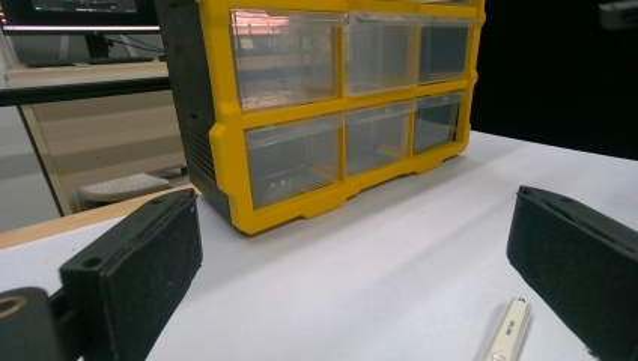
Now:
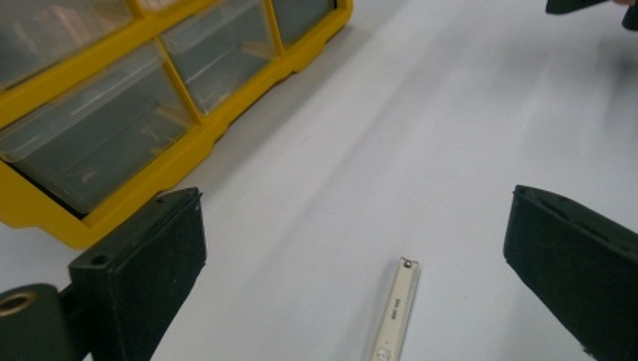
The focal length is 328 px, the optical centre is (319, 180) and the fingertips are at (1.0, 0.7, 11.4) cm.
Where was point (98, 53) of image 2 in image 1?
[312, 107]
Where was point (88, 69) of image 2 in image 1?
[303, 114]
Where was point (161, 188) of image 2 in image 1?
[302, 214]
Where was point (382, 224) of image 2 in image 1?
[493, 277]
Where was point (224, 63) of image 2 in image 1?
[361, 155]
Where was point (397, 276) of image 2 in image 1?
[511, 306]
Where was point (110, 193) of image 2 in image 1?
[271, 203]
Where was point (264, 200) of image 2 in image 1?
[385, 240]
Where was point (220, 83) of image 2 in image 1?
[357, 164]
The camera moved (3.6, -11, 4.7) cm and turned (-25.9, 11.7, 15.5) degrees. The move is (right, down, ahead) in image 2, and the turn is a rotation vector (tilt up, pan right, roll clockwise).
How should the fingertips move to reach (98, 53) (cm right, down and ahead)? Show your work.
Same point in image 1: (312, 107)
Lens distortion: small
Corrected for the turn = (312, 107) rotated by (25.9, -11.7, -15.5) degrees = (184, -68)
Disparity in y = -68 - 53 = -121 px
Pixels from centre = -68 - 180 = -248 px
Depth = (focal length * move down - pixels from centre * move ahead) / disparity = (328 * (-11) - (-248) * 4.7) / (-121) = (-3608 - (-1165.6)) / (-121) = -2442.4 / (-121) = 20.2 cm
Right of the camera ≈ -13.8 cm
Down from the camera ≈ -7.9 cm
From the fingertips = (right, down, depth) - fingertips = (-13.8, -7.9, 20.2) - (1.0, 0.7, 11.4) = (-14.8, -8.6, 8.8) cm
Between the fingers? no
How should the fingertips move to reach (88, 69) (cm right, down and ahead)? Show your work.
Same point in image 1: (303, 114)
Lens distortion: small
Corrected for the turn = (303, 114) rotated by (25.9, -11.7, -15.5) degrees = (176, -55)
Disparity in y = -55 - 69 = -124 px
Pixels from centre = -55 - 180 = -235 px
Depth = (focal length * move down - pixels from centre * move ahead) / disparity = (328 * (-11) - (-235) * 4.7) / (-124) = (-3608 - (-1104.5)) / (-124) = -2503.5 / (-124) = 20.2 cm
Right of the camera ≈ -14.4 cm
Down from the camera ≈ -6.9 cm
From the fingertips = (right, down, depth) - fingertips = (-14.4, -6.9, 20.2) - (1.0, 0.7, 11.4) = (-15.4, -7.6, 8.8) cm
Between the fingers? no
